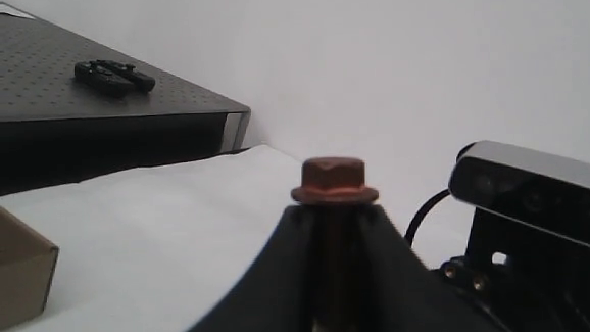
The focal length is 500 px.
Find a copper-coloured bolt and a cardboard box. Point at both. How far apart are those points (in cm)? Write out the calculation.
Copper-coloured bolt: at (332, 181), depth ≈ 11.3 cm
Cardboard box: at (28, 255), depth ≈ 34.0 cm
Difference in the image plane ≈ 21.8 cm
Depth difference = 34.0 − 11.3 = 22.7 cm
Straight-line distance = √(difference in the image plane² + depth difference²) = √(21.8² + 22.7²) = 31.5 cm
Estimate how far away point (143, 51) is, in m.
1.018
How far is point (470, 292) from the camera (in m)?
0.217
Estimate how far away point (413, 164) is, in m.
0.774
